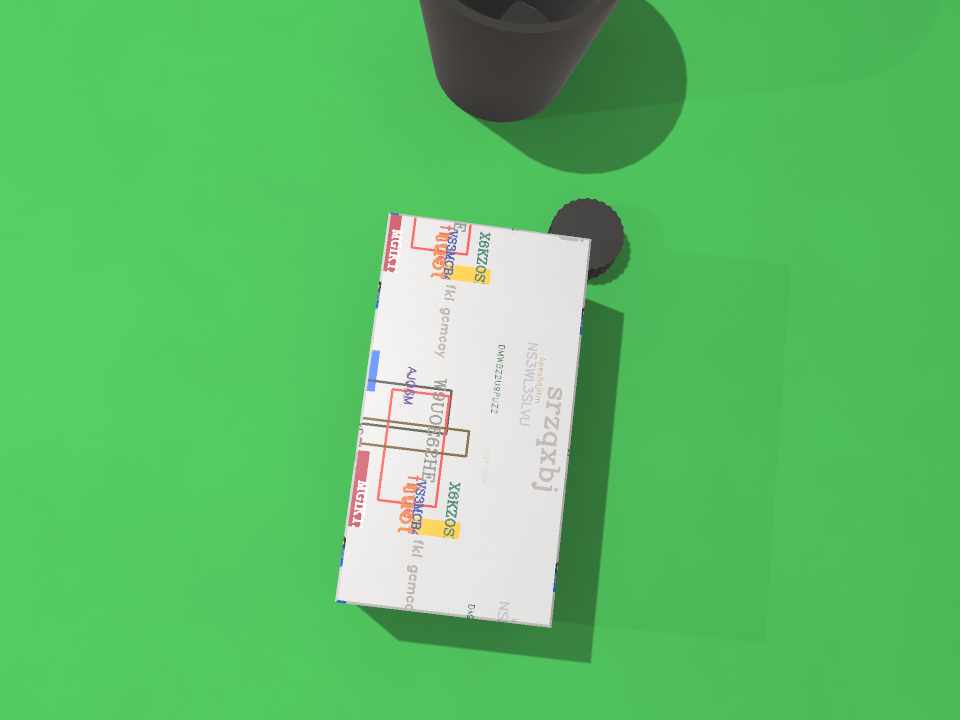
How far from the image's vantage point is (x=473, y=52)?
380mm

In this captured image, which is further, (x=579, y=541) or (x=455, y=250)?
(x=579, y=541)

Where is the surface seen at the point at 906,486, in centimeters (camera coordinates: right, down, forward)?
(16.3, 4.8, 43.6)

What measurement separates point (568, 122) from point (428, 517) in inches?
7.17

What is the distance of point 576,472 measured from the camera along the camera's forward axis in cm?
42.9

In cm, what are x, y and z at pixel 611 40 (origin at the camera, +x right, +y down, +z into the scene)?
(5.3, -12.9, 46.1)

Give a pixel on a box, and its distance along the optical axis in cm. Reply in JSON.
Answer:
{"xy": [466, 422], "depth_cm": 36.0}

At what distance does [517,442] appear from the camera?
36.0cm

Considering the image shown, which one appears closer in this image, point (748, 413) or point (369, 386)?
point (369, 386)

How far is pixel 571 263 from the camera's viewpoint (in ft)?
1.219

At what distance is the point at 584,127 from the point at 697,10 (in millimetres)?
70

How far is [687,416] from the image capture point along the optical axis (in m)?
0.435

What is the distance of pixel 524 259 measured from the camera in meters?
0.371

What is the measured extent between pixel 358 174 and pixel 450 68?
0.059m

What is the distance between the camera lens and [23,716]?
1.316 feet

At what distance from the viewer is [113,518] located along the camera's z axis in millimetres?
415

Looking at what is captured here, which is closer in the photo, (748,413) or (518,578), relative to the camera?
(518,578)

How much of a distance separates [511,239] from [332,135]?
11.2cm
